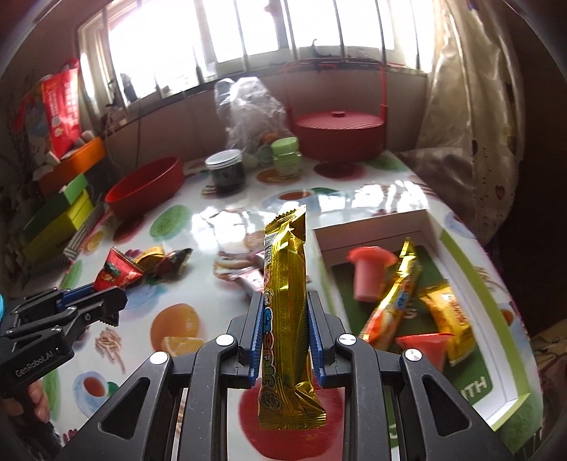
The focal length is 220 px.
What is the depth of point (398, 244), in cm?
23.4
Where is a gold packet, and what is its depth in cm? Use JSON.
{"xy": [449, 317], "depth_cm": 13.8}
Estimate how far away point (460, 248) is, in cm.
16.8
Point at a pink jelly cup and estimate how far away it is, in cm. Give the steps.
Location: (371, 261)
Endpoints: (354, 298), (377, 246)
Size in the image = √((377 - 354)² + (298 - 246)²) = 57 px
True size ≈ 5.0 cm
Distance from the camera = focal length × true size / size in the image = 220 × 5.0 / 57 = 19.3 cm
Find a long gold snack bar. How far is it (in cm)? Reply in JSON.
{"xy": [288, 400], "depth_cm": 8.2}
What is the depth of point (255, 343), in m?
0.079
